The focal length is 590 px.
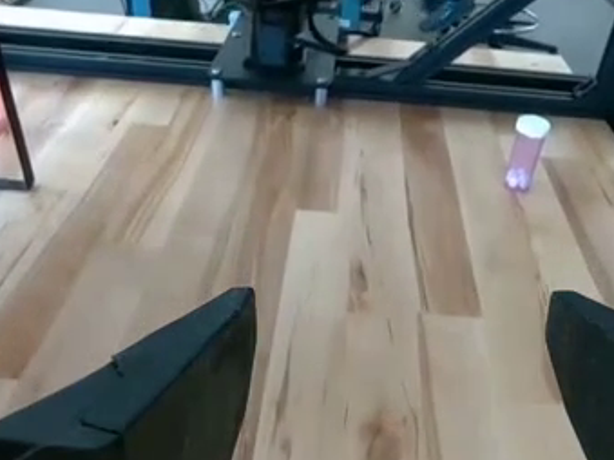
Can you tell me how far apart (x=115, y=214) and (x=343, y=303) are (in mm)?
189

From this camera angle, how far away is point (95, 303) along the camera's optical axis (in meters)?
0.379

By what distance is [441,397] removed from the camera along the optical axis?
1.077 ft

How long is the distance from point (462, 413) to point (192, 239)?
0.728ft

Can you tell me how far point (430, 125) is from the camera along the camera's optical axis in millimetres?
579

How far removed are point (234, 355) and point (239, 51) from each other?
1.921 ft

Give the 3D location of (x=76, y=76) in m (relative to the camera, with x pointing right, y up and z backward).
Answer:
(-0.238, 0.160, -0.629)

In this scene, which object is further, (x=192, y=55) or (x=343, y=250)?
(x=192, y=55)

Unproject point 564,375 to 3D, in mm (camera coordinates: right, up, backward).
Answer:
(44, -25, -96)

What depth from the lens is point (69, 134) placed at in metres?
0.539

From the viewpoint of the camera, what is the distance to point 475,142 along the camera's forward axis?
55.6 cm

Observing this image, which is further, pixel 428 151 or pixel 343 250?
pixel 428 151

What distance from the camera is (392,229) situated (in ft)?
1.464

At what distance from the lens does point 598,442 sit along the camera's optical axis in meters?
0.087

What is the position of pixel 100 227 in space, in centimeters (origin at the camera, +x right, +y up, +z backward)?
(-14.8, 0.2, -43.9)

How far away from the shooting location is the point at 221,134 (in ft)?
1.793

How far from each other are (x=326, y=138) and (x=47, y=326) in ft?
0.958

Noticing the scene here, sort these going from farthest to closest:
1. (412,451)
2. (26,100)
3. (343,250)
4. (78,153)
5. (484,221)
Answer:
(26,100) → (78,153) → (484,221) → (343,250) → (412,451)

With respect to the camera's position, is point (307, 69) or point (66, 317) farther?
point (307, 69)

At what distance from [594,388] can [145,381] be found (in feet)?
0.215

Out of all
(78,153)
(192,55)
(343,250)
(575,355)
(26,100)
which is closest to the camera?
(575,355)

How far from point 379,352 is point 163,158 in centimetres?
26.6

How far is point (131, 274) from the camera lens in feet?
1.314
